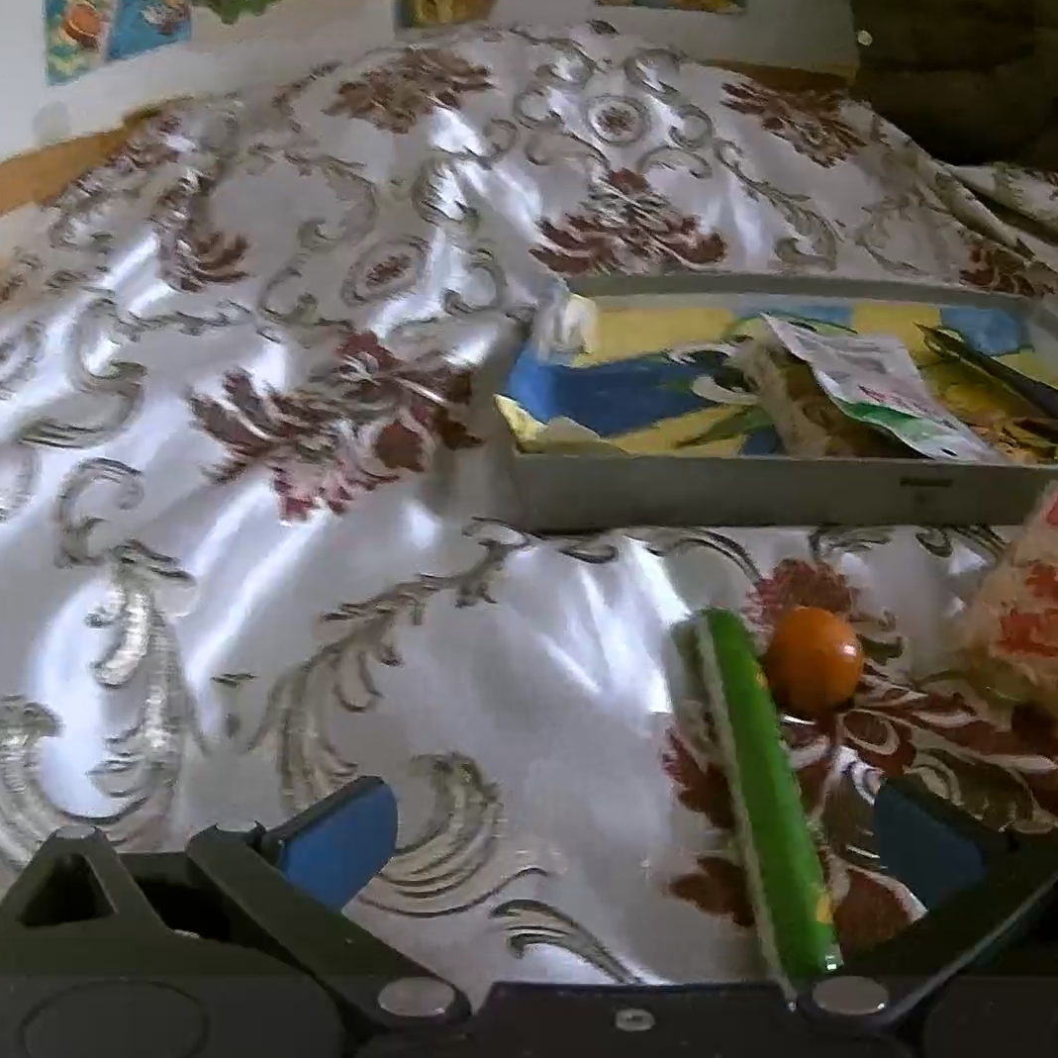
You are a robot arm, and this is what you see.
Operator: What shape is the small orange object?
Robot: It is round, like a ball.
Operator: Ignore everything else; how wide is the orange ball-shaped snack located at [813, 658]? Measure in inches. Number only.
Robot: 1.4
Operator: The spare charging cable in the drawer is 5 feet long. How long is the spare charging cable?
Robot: 5 feet
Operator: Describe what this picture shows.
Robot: A gripper with blue pads faces a shiny floral cloth holding an orange ball, a long green item and a shallow box with packets in it.
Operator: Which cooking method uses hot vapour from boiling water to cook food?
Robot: Steaming
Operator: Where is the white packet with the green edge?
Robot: In the shallow box
